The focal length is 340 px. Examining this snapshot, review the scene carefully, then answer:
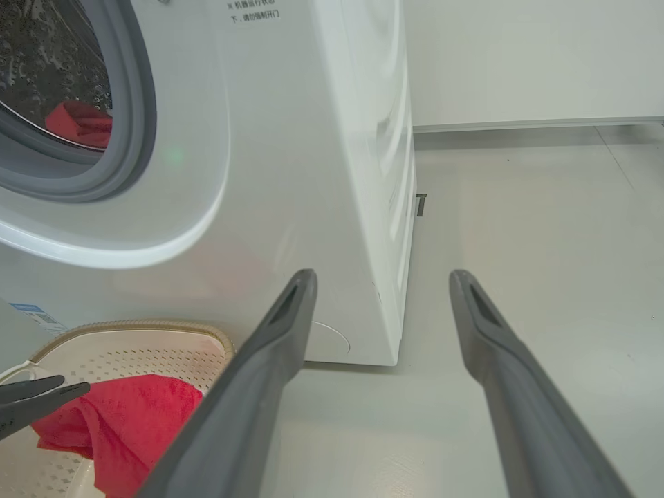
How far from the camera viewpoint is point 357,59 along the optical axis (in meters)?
0.283

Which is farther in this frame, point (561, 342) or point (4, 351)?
point (4, 351)

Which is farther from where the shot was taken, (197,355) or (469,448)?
(197,355)

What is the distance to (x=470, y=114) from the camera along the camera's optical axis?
0.780 meters

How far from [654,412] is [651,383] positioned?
40mm

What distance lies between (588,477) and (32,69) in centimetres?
71.8

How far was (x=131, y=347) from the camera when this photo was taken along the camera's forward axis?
0.468 metres

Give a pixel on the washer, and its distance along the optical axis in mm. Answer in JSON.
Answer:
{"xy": [315, 137], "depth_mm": 248}

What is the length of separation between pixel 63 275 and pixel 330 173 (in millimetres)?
379

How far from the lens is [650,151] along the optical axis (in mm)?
719

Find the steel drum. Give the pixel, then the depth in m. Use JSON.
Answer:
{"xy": [10, 54], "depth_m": 0.485}

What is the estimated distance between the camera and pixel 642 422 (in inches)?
13.37

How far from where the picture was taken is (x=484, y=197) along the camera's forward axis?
722 millimetres

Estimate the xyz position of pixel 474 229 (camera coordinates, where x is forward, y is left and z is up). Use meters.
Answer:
(0.654, -0.282, 0.040)

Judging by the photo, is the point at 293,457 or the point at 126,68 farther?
the point at 293,457

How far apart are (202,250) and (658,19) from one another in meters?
0.873

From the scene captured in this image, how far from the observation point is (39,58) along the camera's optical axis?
0.545 meters

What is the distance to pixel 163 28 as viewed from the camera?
0.789ft

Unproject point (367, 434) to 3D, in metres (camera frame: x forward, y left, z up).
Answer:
(0.409, -0.044, -0.232)
